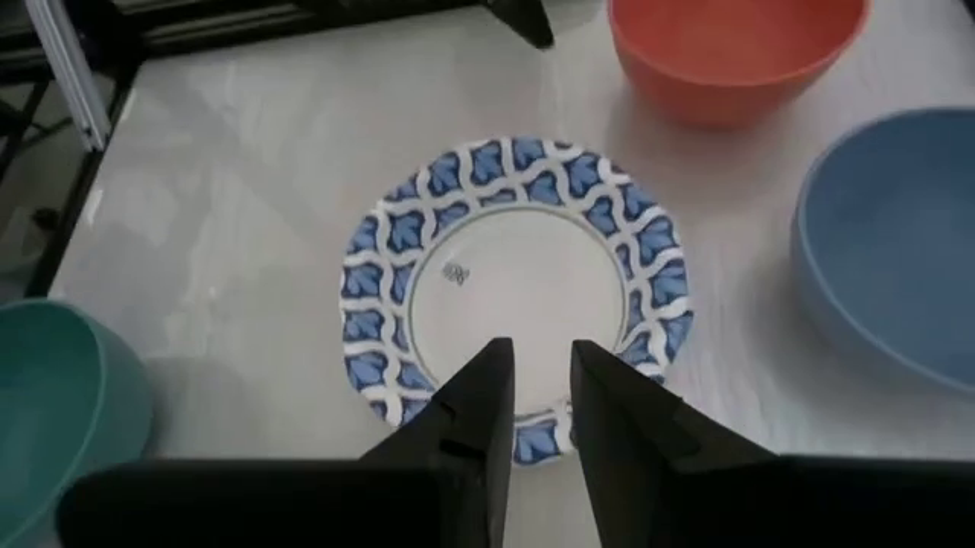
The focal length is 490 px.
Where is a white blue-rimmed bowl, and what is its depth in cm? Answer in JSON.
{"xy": [515, 245], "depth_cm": 30.8}
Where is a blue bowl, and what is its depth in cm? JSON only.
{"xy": [885, 213], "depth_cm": 27.7}
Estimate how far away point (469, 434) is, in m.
0.064
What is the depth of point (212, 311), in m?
0.365
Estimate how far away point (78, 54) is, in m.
0.446
